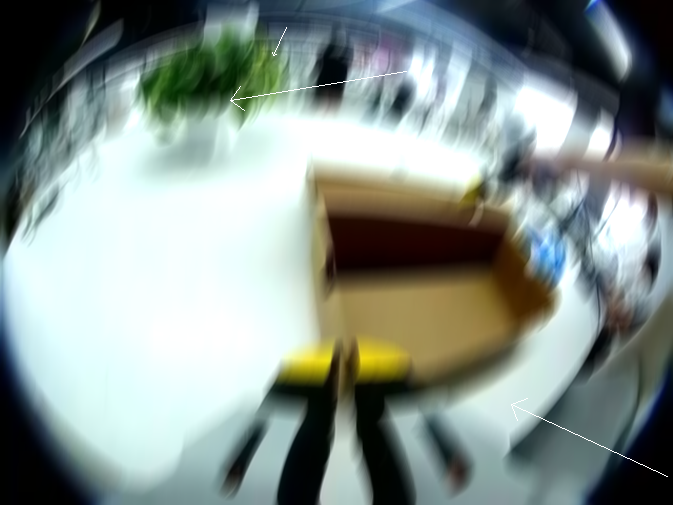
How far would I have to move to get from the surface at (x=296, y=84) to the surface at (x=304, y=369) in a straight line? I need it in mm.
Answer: Somewhere around 3450 mm.
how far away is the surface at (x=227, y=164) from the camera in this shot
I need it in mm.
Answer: 397 mm, roughly.
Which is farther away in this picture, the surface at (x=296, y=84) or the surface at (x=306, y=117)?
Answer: The surface at (x=296, y=84) is farther.
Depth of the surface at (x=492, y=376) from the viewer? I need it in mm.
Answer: Somewhere near 195 mm.
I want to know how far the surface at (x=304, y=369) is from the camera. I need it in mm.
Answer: That's 86 mm.
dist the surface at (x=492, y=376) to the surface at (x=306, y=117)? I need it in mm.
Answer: Estimated: 915 mm.
